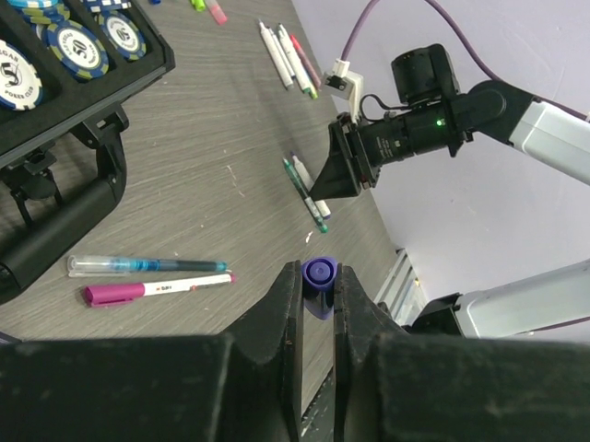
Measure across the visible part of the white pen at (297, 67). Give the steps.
Real size ≈ 11.5 cm
Opposite edges: (277, 26), (309, 92)
Size in pixels = sqrt((309 - 277)^2 + (92 - 26)^2) = 73 px
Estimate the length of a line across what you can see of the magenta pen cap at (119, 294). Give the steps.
Real size ≈ 4.0 cm
Opposite edges: (84, 296), (144, 293)
Size in pixels = sqrt((144 - 84)^2 + (296 - 293)^2) = 60 px
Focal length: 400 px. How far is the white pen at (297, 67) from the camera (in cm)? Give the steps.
Distance = focal length * real size / size in pixels = 400 * 11.5 / 73 = 63.0 cm
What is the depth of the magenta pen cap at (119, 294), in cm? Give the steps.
Distance = focal length * real size / size in pixels = 400 * 4.0 / 60 = 26.7 cm
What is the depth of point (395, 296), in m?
0.725
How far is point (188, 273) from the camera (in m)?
0.349
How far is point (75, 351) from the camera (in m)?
0.034
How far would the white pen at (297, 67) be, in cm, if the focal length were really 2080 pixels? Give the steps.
Distance = focal length * real size / size in pixels = 2080 * 11.5 / 73 = 327.7 cm
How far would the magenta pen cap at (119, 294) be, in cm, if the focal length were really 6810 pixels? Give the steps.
Distance = focal length * real size / size in pixels = 6810 * 4.0 / 60 = 454.0 cm
